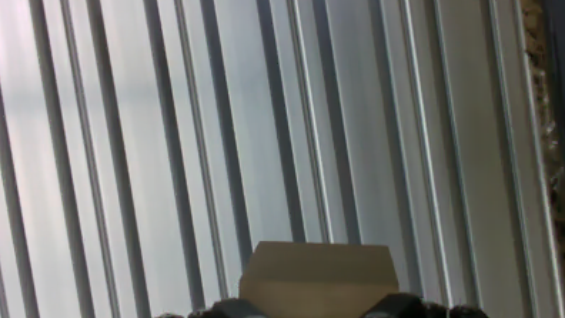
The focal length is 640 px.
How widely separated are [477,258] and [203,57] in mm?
246

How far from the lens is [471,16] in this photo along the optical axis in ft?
1.48

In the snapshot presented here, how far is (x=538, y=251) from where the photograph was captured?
0.46m

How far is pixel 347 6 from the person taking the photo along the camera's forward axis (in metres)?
0.46

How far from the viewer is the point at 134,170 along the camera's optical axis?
0.47 meters

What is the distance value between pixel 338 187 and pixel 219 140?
0.09m

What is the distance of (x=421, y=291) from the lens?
47.1 centimetres

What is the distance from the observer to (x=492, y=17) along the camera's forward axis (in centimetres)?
45.2

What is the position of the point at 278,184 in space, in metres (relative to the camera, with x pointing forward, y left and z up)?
(0.470, 0.002, -0.019)

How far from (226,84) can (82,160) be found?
11.7 cm

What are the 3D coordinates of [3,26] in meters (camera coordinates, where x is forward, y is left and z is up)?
(0.470, 0.197, 0.094)

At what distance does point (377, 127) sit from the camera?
0.46 meters

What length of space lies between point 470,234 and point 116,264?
25.8 cm

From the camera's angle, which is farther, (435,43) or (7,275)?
(7,275)

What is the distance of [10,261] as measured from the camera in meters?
0.48

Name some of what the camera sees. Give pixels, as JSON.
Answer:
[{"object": "block", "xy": [317, 275]}]
